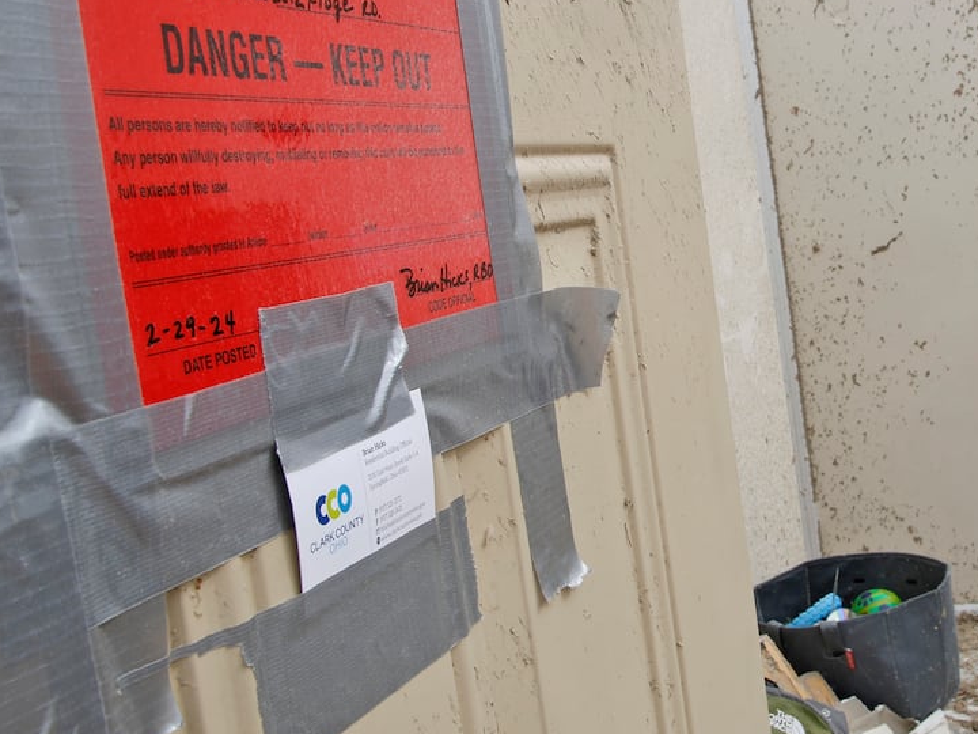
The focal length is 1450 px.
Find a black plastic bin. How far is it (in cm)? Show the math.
Location: (875, 639)
Endpoints: (753, 589), (962, 662)
Apparent size = sqrt((962 - 753)^2 + (662 - 589)^2) = 221 px
Actual size ≈ 42.0 cm
Distance = focal length * actual size / apparent size = 1450 * 42.0 / 221 = 275.6 cm
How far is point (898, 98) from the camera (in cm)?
343.4
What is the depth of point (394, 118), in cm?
100.5
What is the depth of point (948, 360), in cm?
346.5
